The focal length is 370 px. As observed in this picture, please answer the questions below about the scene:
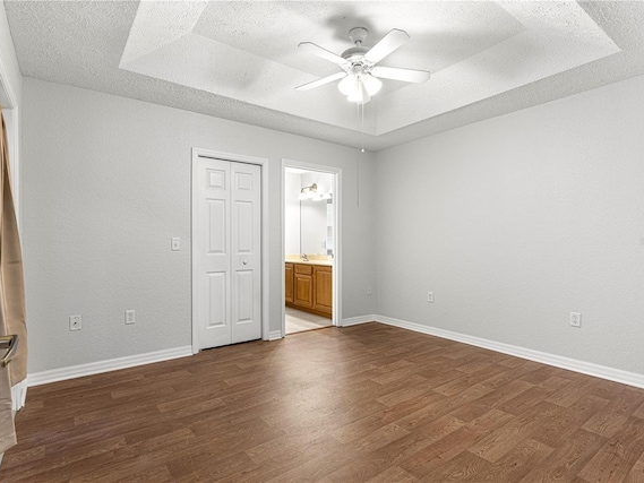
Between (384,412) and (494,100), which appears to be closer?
(384,412)

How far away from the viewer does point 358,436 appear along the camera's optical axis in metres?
2.20

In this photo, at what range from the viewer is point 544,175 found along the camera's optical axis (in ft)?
11.6

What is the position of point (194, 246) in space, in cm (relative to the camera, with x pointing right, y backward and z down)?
(-130, -377, 5)

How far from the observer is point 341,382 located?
119 inches

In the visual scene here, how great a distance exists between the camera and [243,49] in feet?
10.6

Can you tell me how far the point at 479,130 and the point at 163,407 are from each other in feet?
13.0

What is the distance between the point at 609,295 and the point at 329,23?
10.4ft

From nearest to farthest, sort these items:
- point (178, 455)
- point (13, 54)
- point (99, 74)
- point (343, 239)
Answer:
1. point (178, 455)
2. point (13, 54)
3. point (99, 74)
4. point (343, 239)

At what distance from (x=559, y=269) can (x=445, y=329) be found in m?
1.44

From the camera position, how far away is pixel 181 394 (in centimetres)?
279

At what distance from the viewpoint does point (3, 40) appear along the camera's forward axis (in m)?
2.15

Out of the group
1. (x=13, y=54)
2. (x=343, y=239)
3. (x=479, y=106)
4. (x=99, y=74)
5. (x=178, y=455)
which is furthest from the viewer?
(x=343, y=239)

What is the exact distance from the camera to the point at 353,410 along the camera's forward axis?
253 centimetres

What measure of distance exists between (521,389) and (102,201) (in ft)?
12.5

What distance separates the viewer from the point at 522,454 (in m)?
2.03

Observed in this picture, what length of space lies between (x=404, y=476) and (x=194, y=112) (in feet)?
11.7

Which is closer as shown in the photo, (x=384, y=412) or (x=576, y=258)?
(x=384, y=412)

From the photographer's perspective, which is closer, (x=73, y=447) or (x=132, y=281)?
(x=73, y=447)

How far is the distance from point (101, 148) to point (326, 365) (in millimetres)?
2800

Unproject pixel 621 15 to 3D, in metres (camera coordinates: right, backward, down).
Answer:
(1.82, -2.29, -1.38)

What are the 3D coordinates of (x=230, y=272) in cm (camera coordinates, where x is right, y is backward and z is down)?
(-101, -409, 34)

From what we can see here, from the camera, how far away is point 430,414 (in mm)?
2473
